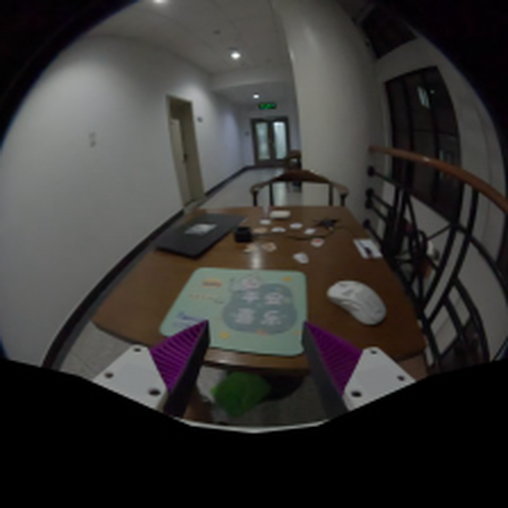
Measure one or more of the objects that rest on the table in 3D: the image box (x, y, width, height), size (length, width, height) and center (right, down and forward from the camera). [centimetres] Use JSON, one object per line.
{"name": "white computer mouse", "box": [327, 281, 59, 43], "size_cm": [11.2, 5.1, 3.8], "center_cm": [18.7, 9.0, 31.6]}

